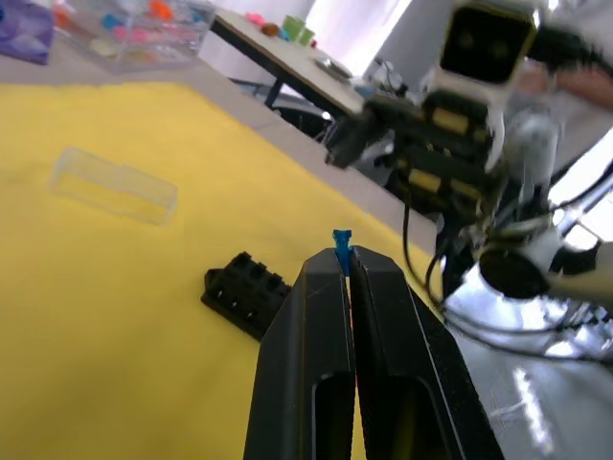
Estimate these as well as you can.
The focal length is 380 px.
[request] Compare the depth of the surface at 19,61 and the surface at 526,15. Which is farther?
[reply] The surface at 19,61
[request] Distance of the surface at 557,130 from the lens, in cm?
[reply] 29.0 centimetres
[request] i need the depth for the surface at 280,145
I need it in cm.
[reply] 64.9 centimetres
[request] Checking: how far is the surface at 540,216 from my camera right now, in cm?
[reply] 32.7 centimetres
[request] Let me check the distance from the surface at 280,145 to the surface at 526,15. I need it in cm.
[reply] 49.6 centimetres
[request] Tell me if the surface at 351,217 is beyond 100 centimetres from the camera.
[reply] No
[request] please estimate depth for the surface at 386,222
I need it in cm.
[reply] 60.5 centimetres
